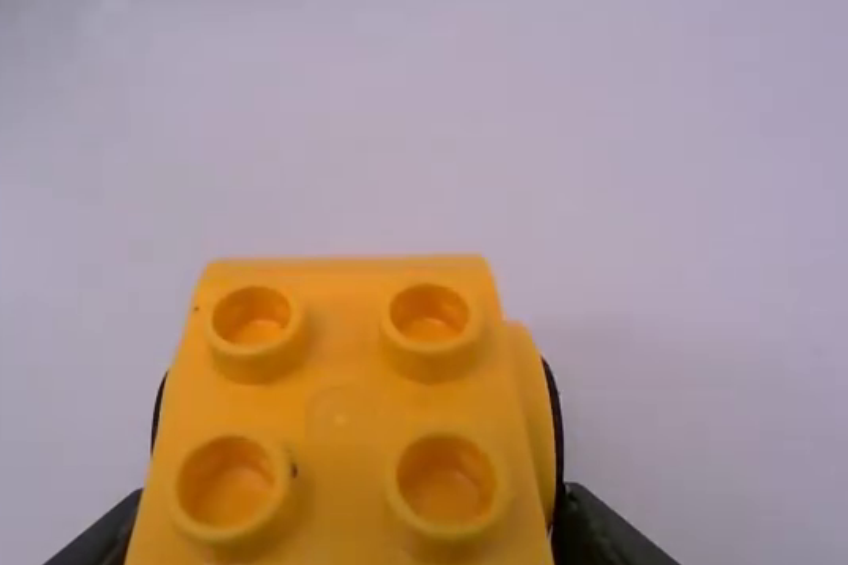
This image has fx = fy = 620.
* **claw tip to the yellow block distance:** 3.2 cm.
